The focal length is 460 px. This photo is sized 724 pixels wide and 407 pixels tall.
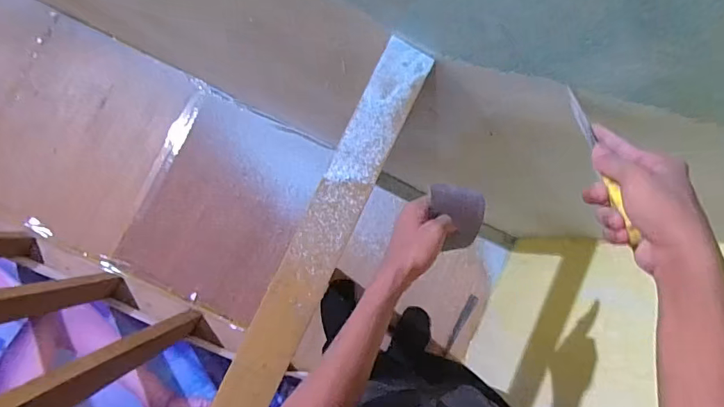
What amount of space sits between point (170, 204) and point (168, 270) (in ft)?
0.682

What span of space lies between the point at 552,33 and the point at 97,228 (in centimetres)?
144.0

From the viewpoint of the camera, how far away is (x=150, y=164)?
1.496 meters

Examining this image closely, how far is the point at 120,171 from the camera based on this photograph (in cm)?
147.2

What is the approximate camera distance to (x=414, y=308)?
1.444 metres

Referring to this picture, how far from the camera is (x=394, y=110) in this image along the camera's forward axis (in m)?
0.563

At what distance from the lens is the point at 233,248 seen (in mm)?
1450

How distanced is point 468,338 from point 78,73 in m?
1.501

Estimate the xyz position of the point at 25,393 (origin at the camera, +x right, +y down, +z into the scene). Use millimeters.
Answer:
(-461, 260, 623)

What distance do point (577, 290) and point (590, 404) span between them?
0.255 m

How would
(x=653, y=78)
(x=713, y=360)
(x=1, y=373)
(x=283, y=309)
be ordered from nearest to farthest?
(x=713, y=360) → (x=653, y=78) → (x=283, y=309) → (x=1, y=373)

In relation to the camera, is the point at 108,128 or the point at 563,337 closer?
the point at 563,337

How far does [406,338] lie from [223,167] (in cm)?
79.2

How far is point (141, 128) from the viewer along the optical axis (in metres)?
1.503

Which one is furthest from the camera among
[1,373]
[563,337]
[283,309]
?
[1,373]

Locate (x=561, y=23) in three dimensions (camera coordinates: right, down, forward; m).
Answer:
(0.177, -0.159, 0.402)

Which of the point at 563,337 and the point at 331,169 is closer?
the point at 331,169

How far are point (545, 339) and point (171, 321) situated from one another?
0.933 meters

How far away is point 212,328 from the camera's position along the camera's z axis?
4.578 ft

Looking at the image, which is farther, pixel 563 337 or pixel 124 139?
pixel 124 139

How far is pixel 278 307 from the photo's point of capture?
533mm

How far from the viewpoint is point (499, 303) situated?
1399mm

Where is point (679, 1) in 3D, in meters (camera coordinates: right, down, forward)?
(0.228, -0.145, 0.326)
